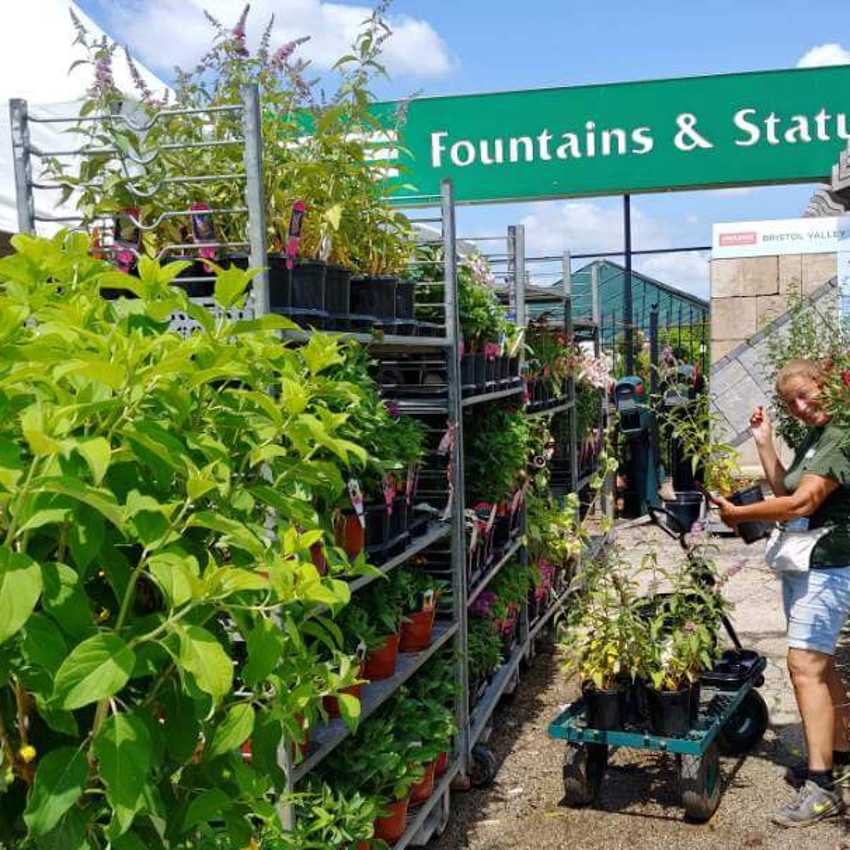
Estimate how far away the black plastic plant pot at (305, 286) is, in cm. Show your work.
Edge pixels: (308, 260), (307, 313)
Actual size ≈ 14.1 cm
Size in pixels = √((308 - 307)² + (313 - 260)²) = 53 px
Focal length ≈ 1070 px
Distance from the camera = focal length × actual size / size in pixels = 1070 × 14.1 / 53 = 284.7 cm
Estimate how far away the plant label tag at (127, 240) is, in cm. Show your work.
Edge pixels: (126, 207), (130, 273)
Actual size ≈ 17.3 cm
Size in pixels = √((130 - 126)² + (273 - 207)²) = 66 px
Distance from the camera = focal length × actual size / size in pixels = 1070 × 17.3 / 66 = 280.5 cm
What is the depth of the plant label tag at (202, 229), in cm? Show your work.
Edge pixels: (198, 203), (209, 260)
Actual size ≈ 15.0 cm
Size in pixels = √((209 - 198)² + (260 - 203)²) = 58 px
Distance from the camera = focal length × actual size / size in pixels = 1070 × 15.0 / 58 = 276.7 cm
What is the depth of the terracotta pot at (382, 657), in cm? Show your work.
Edge pixels: (387, 635), (379, 680)
Actual size ≈ 14.0 cm
Size in pixels = √((387 - 379)² + (680 - 635)²) = 46 px
Distance from the camera = focal length × actual size / size in pixels = 1070 × 14.0 / 46 = 325.7 cm
